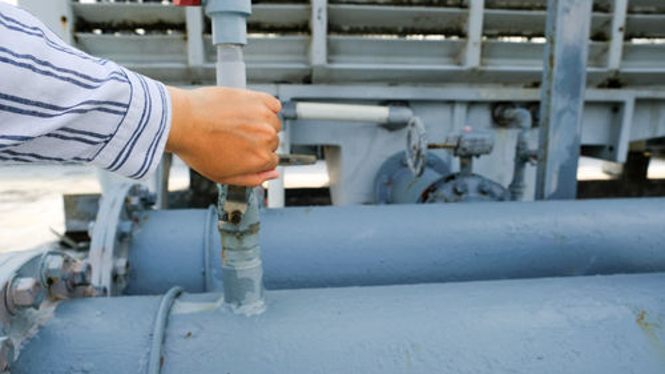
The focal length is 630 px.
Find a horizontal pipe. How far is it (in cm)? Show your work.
Pixel: (349, 113)
Endpoints: (282, 111), (412, 116)
Size in the image = √((412 − 282)² + (116 − 111)²) = 130 px
True size ≈ 31.5 cm
Distance from the camera = focal length × true size ÷ size in the image = 630 × 31.5 ÷ 130 = 152.7 cm
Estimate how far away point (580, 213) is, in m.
1.071
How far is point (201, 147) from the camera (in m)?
0.666
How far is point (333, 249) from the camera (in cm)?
104.1
